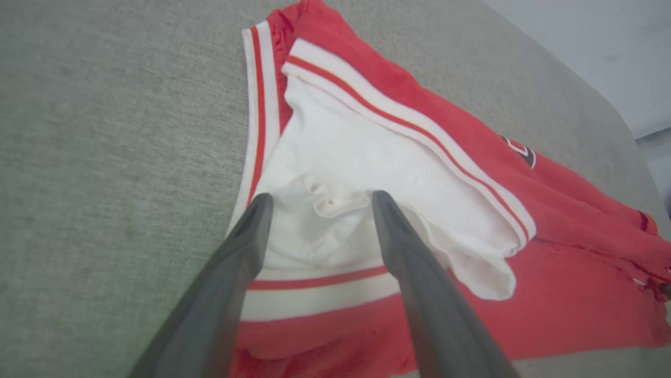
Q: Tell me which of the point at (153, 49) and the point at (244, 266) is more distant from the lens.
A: the point at (153, 49)
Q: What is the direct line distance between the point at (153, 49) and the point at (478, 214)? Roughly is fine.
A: 187 millimeters
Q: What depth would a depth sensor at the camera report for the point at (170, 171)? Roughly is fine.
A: 104 millimeters
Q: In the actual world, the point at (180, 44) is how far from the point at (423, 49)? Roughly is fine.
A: 174 millimeters
